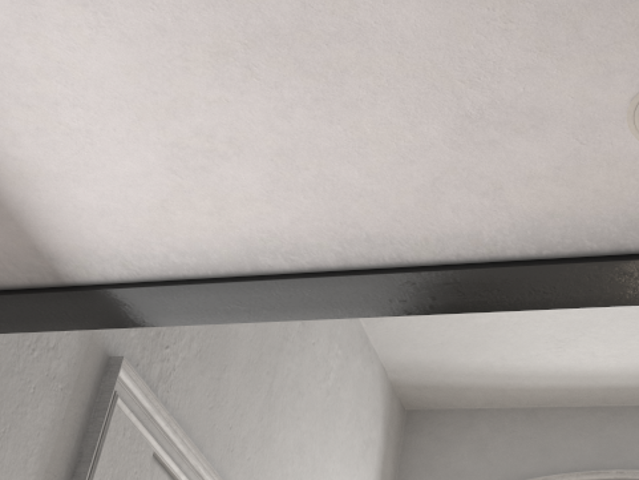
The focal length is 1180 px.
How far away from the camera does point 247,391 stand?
4.75m

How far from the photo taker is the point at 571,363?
6.17 meters

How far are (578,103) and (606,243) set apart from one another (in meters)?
0.37

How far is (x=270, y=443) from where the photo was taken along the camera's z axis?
4.94 m

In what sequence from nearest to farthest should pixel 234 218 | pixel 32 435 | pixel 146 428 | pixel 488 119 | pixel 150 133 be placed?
pixel 488 119, pixel 150 133, pixel 234 218, pixel 32 435, pixel 146 428

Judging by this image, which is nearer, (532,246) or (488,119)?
(488,119)

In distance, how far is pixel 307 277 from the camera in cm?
238

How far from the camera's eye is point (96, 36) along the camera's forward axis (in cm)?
194

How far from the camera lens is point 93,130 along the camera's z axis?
2.14 m

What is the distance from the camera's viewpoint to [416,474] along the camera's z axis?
259 inches

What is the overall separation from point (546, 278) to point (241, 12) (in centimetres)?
81

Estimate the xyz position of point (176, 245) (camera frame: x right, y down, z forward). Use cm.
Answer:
(-29, 1, 238)

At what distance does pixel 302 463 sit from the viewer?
5266mm

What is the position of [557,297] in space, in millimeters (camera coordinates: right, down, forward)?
(464, 111, 2289)

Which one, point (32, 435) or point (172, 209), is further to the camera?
point (32, 435)

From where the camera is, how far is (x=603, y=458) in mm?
6271

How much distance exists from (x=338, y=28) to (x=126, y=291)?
0.93m

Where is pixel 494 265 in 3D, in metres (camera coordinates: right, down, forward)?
(0.34, 0.05, 2.25)

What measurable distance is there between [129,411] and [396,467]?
305 centimetres

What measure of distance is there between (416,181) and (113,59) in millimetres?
568

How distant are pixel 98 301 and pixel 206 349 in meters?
1.87

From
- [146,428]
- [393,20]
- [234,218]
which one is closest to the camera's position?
[393,20]

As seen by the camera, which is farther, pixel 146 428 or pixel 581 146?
pixel 146 428
